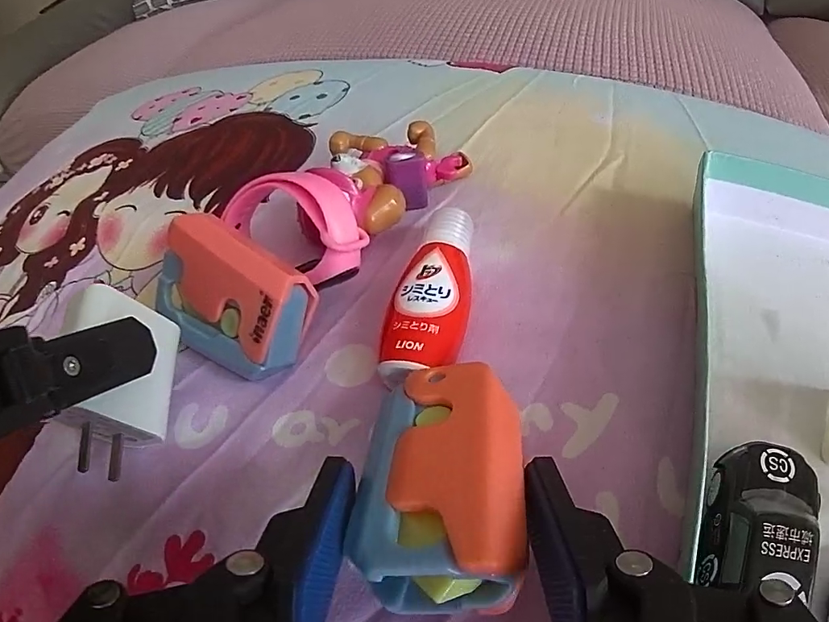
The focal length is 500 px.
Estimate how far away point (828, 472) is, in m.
0.115
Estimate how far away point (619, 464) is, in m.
0.136
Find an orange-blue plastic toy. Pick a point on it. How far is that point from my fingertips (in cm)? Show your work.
Where the fingertips would meet: pixel (436, 477), depth ≈ 12.9 cm
Orange-blue plastic toy: pixel (439, 515), depth ≈ 10.0 cm
Ahead = object depth − fingertip depth = 10.0 − 12.9 = -2.9 cm
Right of the fingertips ≈ 0.0 cm
Down from the fingertips ≈ 0.0 cm
Distance = √(ahead² + right² + down²) = √((-2.9)² + 0.0² + 0.0²) = 2.9 cm
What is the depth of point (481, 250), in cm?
19.4
